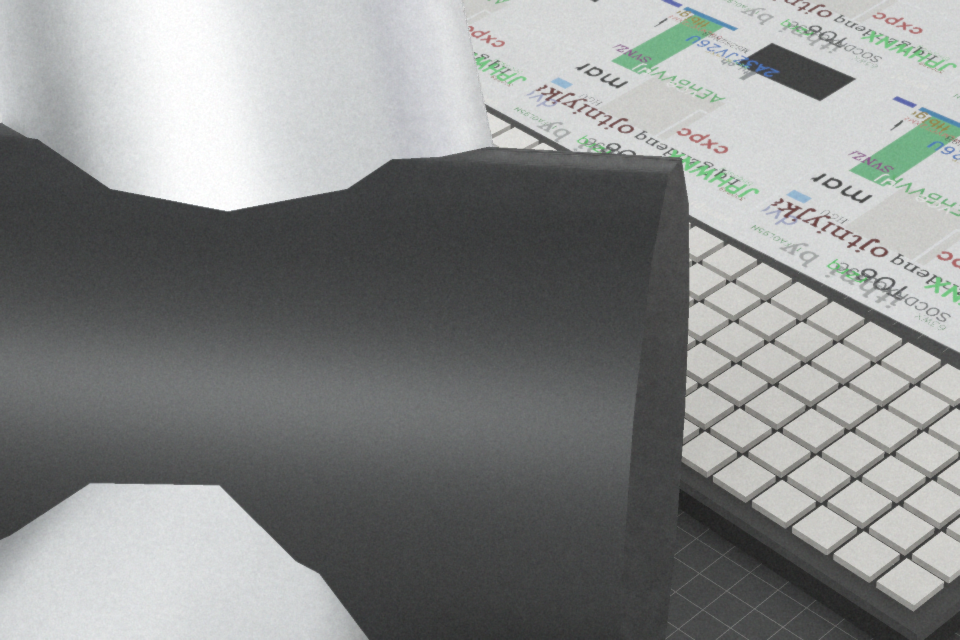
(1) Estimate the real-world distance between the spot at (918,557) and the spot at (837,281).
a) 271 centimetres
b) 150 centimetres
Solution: b
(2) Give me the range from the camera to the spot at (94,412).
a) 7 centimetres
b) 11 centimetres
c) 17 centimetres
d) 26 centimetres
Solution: d
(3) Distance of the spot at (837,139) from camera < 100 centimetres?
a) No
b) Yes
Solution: a
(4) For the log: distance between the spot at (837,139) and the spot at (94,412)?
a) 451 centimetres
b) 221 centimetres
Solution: b
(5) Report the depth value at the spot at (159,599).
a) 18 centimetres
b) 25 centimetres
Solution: b
